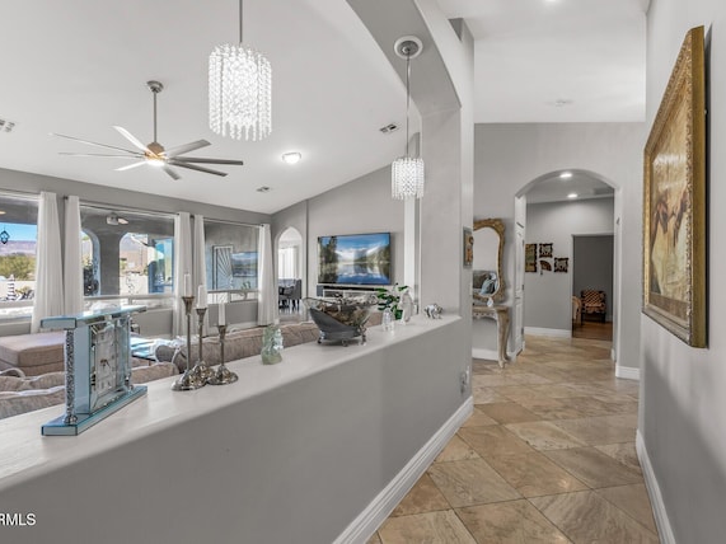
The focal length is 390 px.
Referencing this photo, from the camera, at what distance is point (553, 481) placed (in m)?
2.40

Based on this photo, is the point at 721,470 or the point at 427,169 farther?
the point at 427,169

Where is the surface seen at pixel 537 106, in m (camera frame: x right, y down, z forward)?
(2.03, -1.94, 4.60)

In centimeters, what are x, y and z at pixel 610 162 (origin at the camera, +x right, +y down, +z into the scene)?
(304, -135, 487)

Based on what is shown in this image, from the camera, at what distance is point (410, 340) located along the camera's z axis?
224 cm

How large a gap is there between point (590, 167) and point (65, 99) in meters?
5.94

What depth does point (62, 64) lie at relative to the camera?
3289 mm

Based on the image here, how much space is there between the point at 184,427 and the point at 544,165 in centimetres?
539

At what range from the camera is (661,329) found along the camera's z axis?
6.89 feet

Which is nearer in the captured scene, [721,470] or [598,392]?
[721,470]

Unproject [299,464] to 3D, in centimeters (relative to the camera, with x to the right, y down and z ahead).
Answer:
(-23, 69, 139)

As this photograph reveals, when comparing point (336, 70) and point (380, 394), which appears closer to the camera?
point (380, 394)

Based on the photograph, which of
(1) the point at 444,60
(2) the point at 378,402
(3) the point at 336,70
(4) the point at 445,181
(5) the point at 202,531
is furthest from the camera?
(3) the point at 336,70

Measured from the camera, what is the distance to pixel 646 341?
257cm

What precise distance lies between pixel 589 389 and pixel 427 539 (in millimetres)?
3161

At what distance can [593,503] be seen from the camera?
7.16 ft

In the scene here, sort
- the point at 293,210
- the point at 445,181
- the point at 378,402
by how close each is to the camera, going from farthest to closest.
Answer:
the point at 293,210
the point at 445,181
the point at 378,402

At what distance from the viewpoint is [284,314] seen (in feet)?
32.2

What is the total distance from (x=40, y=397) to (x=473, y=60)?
3.92m

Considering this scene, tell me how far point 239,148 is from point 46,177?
9.05 ft

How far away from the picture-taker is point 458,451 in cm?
275

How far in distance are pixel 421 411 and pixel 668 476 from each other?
121cm

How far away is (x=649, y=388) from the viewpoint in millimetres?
2459
